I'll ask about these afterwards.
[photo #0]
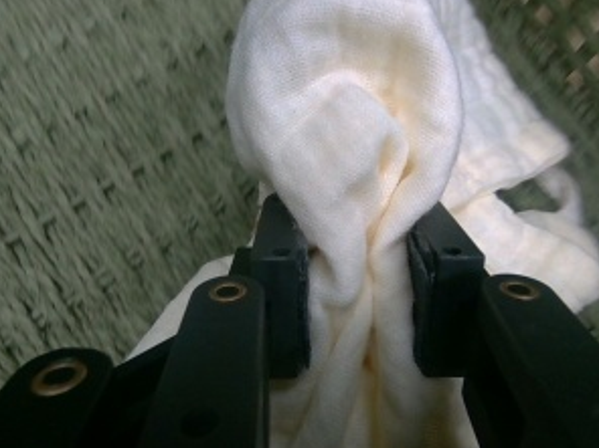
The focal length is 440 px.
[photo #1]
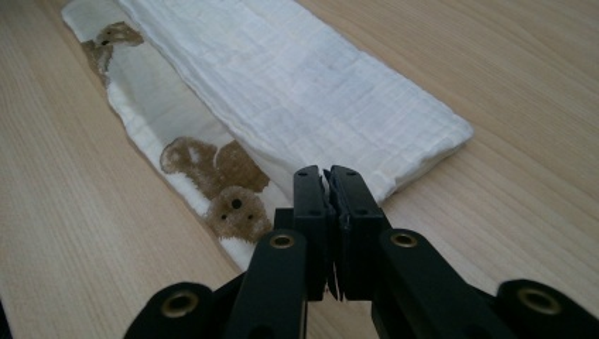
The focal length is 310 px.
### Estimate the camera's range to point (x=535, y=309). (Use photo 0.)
roughly 68 millimetres

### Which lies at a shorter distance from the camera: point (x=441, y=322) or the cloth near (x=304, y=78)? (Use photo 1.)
point (x=441, y=322)

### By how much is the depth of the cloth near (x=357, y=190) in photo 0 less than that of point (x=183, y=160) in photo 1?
79 millimetres

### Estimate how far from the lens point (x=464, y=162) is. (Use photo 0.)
roughly 125 millimetres

